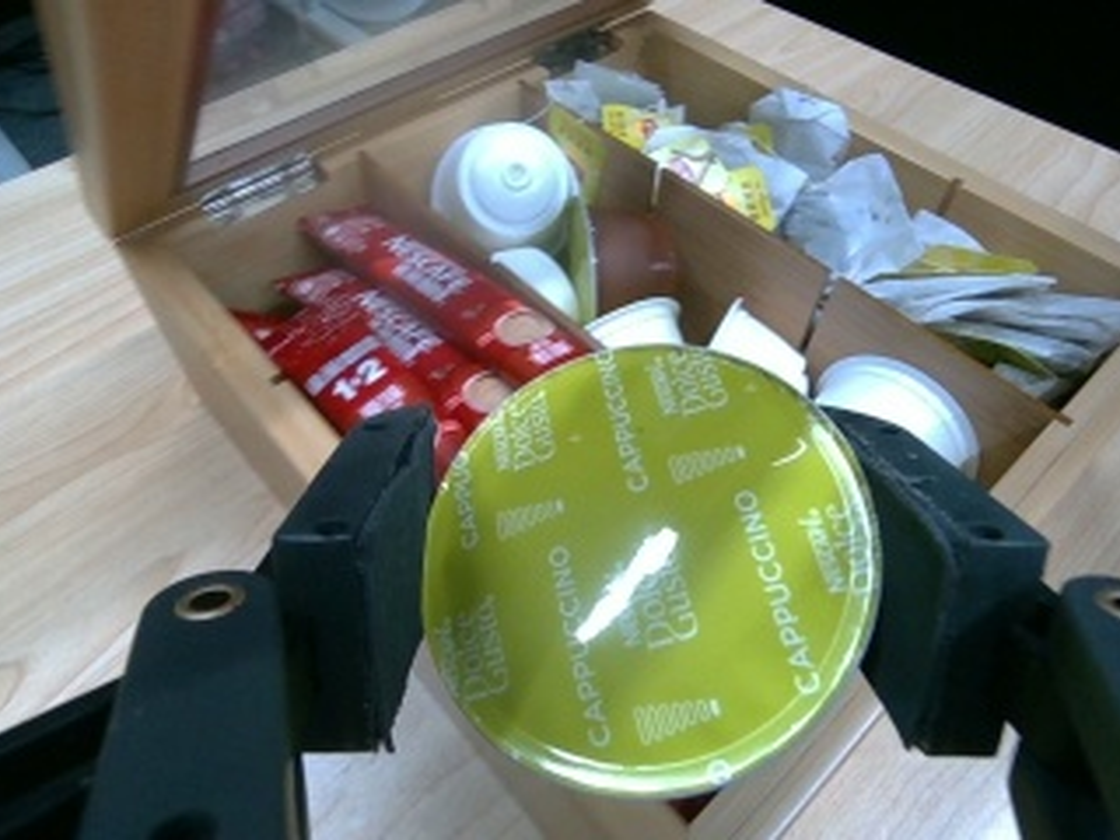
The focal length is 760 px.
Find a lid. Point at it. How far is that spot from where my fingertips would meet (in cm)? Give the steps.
Where the fingertips would meet: at (614, 463), depth ≈ 11.2 cm
Lid: at (652, 572), depth ≈ 7.3 cm
Forward = object depth − fingertip depth = 7.3 − 11.2 = -3.9 cm
Right of the fingertips ≈ 0.0 cm
Down from the fingertips ≈ 0.8 cm
Straight-line distance = √(forward² + right² + down²) = √((-3.9)² + 0.0² + 0.8²) = 4.0 cm
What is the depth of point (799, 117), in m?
0.266
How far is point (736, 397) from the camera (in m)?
0.078
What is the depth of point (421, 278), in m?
0.214
